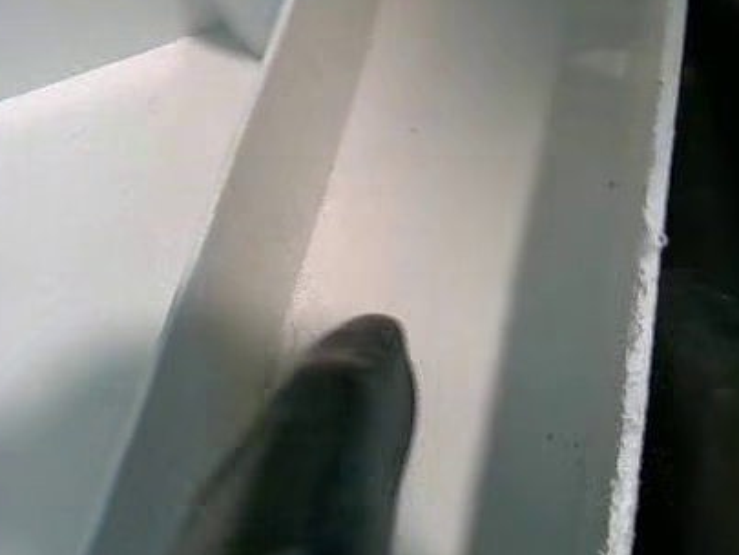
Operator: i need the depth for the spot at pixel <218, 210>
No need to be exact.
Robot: Its depth is about 11 centimetres.
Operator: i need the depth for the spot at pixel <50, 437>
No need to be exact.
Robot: Its depth is about 14 centimetres.
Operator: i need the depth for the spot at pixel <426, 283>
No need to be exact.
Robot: Its depth is about 13 centimetres.
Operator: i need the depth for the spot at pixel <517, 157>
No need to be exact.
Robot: Its depth is about 14 centimetres.
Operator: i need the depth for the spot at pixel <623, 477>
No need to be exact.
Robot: Its depth is about 6 centimetres.
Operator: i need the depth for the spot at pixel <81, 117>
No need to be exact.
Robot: Its depth is about 18 centimetres.
